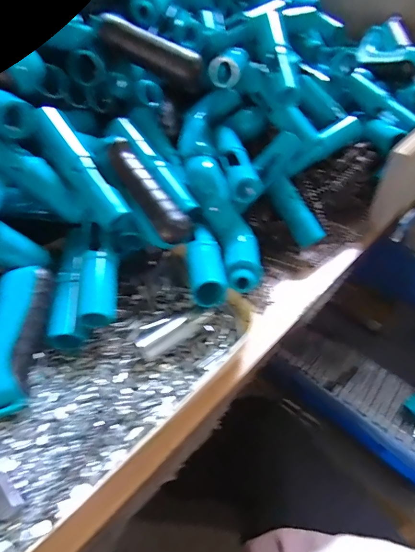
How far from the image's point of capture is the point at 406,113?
44.8 cm

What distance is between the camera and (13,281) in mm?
279

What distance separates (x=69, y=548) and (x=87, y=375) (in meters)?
0.111

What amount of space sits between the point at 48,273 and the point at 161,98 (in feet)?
0.789

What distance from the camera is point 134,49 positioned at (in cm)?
34.7

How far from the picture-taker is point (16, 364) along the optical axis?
25.3 centimetres

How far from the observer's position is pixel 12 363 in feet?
0.821

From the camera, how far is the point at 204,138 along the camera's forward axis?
38.8 centimetres

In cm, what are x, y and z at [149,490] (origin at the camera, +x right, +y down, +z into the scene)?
(-4.6, 17.1, 27.9)

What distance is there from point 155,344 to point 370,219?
326mm

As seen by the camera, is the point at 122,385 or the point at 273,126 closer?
the point at 122,385

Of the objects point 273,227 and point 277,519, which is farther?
point 277,519

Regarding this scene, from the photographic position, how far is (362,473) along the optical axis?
0.557 meters

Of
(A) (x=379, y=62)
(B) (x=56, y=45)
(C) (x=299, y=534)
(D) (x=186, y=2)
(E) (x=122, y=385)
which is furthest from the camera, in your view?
(A) (x=379, y=62)

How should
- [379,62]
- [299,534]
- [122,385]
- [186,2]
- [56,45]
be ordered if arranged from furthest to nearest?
[379,62], [186,2], [299,534], [56,45], [122,385]

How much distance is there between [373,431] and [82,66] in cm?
54.6

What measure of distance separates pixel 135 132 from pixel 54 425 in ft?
0.902

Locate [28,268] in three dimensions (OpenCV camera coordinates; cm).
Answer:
(-14.6, -0.6, 28.7)

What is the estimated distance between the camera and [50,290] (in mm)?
290

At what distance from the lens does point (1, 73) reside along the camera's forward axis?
28.6cm

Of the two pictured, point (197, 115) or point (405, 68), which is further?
point (405, 68)

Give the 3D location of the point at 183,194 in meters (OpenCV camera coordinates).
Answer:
(-0.023, -0.079, 0.339)

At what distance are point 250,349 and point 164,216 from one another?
0.502 feet
